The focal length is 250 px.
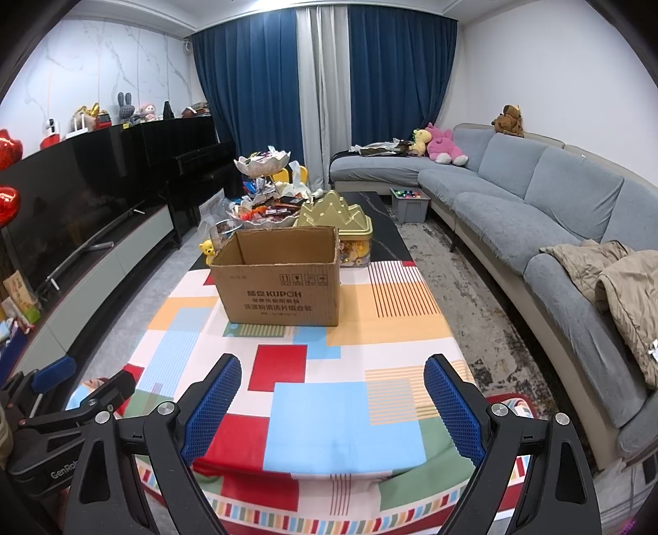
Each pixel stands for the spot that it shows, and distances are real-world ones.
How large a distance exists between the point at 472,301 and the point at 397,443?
1.014m

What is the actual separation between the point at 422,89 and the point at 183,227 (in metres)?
2.849

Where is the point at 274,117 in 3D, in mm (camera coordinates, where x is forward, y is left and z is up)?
(2234, 622, 1771)

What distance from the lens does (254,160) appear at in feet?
2.282

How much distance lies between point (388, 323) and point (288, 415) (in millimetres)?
266

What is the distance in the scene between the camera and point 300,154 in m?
2.500

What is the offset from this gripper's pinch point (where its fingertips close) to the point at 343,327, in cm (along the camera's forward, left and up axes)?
(36.7, -2.0, -5.0)

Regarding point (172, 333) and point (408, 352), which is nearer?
point (408, 352)

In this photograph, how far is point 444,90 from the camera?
2.053 metres

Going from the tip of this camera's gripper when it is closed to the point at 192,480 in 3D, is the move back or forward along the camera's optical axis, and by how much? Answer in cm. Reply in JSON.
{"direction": "back", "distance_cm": 8.2}

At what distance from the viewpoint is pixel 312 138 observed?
241.5 cm

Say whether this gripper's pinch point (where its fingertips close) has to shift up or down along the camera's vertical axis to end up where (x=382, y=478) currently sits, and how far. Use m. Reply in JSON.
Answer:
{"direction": "down", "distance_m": 0.234}

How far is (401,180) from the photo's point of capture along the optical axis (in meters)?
1.933

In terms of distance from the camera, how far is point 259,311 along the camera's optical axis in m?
0.481

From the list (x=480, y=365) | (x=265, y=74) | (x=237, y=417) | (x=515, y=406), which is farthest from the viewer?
(x=265, y=74)

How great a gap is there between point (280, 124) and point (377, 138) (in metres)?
1.078

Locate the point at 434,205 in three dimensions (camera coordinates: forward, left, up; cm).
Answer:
(170.6, -74.5, 57.0)

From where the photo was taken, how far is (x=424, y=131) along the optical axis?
222.1cm

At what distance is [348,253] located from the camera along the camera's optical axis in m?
0.647

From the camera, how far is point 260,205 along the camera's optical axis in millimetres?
829

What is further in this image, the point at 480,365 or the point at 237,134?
the point at 237,134

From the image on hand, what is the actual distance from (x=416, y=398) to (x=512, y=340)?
0.838 meters

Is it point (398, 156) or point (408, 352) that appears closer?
point (408, 352)

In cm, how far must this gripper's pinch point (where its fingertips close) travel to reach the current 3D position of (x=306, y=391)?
28.9

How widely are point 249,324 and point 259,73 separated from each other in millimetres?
2790

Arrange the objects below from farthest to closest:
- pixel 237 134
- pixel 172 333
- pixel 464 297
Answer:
pixel 237 134
pixel 464 297
pixel 172 333

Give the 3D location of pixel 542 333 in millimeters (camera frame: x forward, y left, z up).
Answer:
(674, -760, -180)
